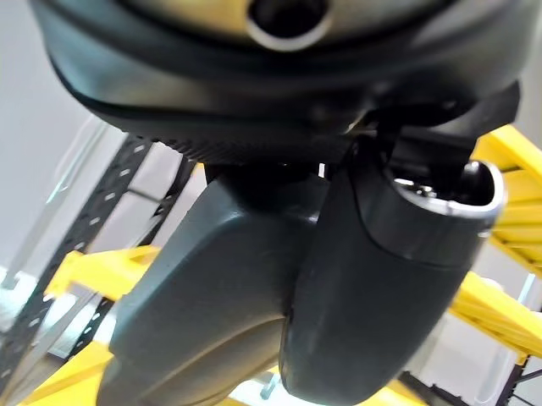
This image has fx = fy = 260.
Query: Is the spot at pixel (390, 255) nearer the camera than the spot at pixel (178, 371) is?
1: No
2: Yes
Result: 2: Yes
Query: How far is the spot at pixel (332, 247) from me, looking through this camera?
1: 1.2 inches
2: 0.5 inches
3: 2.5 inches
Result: 3: 2.5 inches
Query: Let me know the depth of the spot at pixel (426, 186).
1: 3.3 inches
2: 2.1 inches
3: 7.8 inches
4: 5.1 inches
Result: 2: 2.1 inches
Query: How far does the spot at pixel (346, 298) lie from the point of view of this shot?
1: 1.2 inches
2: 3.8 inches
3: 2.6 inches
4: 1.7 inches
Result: 3: 2.6 inches
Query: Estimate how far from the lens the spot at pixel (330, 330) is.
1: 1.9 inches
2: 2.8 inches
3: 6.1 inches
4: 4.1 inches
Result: 2: 2.8 inches
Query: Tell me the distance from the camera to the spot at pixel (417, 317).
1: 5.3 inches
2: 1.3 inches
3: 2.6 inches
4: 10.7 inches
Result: 3: 2.6 inches
